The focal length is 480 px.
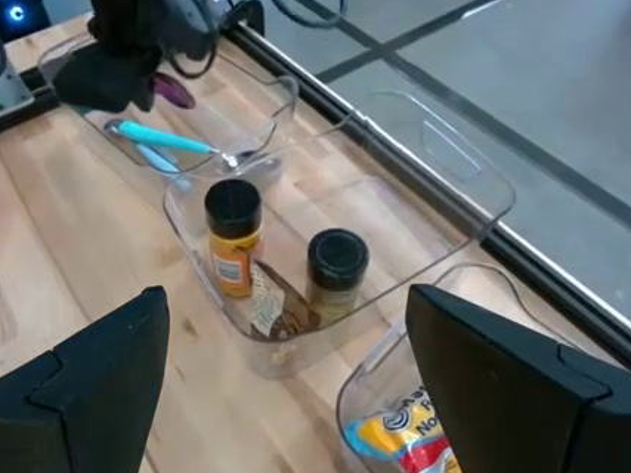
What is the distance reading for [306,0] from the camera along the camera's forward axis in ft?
7.685

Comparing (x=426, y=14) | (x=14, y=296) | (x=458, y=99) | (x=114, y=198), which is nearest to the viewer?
(x=14, y=296)

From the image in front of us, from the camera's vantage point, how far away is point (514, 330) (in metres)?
0.089

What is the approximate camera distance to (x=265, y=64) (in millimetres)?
651

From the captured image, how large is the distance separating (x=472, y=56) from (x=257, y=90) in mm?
1832

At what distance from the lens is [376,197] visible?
0.527m

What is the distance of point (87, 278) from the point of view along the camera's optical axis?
44.5 centimetres

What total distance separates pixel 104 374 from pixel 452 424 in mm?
71

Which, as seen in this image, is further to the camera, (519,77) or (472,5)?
(472,5)

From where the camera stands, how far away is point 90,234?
18.68 inches

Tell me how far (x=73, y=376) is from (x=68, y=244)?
18.05 inches

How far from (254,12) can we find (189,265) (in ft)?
1.383

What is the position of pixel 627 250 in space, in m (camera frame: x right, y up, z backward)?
(0.979, -0.044, -1.651)

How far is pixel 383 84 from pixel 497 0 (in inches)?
36.05

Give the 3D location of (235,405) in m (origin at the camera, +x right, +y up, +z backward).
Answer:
(-0.066, -0.138, -0.389)

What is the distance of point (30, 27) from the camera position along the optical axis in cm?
196.1

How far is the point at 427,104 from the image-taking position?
6.500 feet

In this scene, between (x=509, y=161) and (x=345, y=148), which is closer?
(x=345, y=148)

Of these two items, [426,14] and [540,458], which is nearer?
[540,458]

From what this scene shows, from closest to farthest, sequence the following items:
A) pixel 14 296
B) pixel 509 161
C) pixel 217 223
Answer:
pixel 217 223
pixel 14 296
pixel 509 161

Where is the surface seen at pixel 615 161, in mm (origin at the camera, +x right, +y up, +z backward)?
(1078, 272, -1881)

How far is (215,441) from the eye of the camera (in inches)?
14.65

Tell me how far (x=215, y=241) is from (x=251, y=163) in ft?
0.590
